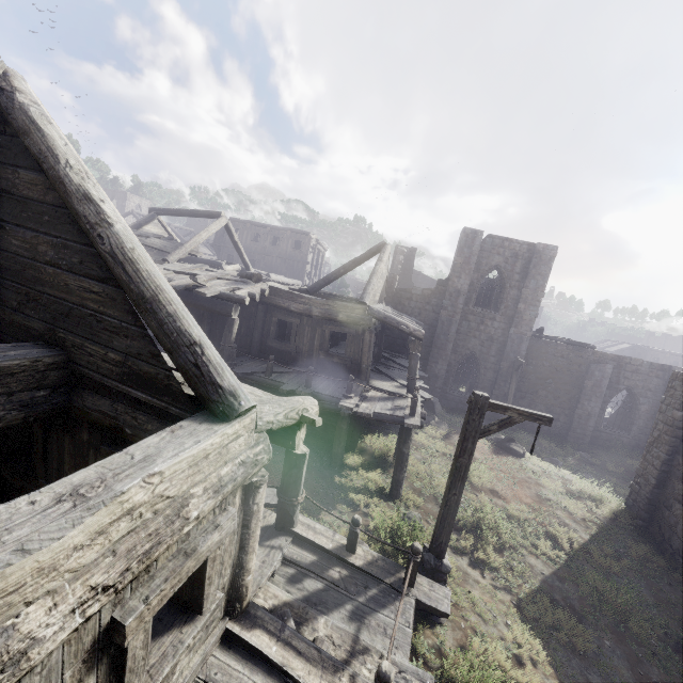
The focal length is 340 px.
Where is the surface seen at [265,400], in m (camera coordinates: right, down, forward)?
(-0.95, 0.74, 4.26)

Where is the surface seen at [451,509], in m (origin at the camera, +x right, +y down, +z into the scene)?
(2.26, 3.43, 6.97)

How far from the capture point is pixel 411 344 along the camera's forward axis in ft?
44.9

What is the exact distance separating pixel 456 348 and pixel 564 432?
9116 millimetres

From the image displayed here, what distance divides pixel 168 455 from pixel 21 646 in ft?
3.90

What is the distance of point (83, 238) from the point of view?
4012mm

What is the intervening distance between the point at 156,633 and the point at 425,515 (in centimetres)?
949

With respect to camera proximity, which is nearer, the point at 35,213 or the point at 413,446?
the point at 35,213

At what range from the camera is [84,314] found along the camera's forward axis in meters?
4.06

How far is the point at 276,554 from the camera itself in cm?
589

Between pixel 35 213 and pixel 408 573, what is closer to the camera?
pixel 35 213

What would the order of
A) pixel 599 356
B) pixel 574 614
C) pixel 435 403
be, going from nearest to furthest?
pixel 574 614
pixel 435 403
pixel 599 356

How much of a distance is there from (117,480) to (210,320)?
13525mm

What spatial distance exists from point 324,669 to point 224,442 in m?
3.42

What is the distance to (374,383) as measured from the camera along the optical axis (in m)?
14.2

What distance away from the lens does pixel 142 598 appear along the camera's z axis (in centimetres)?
260

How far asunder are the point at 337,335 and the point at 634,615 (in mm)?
16121

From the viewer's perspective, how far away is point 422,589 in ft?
19.7

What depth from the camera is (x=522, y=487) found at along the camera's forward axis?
14008mm

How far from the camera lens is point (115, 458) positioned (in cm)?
256

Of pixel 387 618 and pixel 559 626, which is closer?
pixel 387 618

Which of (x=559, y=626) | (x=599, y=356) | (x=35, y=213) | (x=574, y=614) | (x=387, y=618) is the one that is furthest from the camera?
(x=599, y=356)

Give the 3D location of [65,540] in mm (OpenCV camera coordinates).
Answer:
(-1559, 1125, 1930)
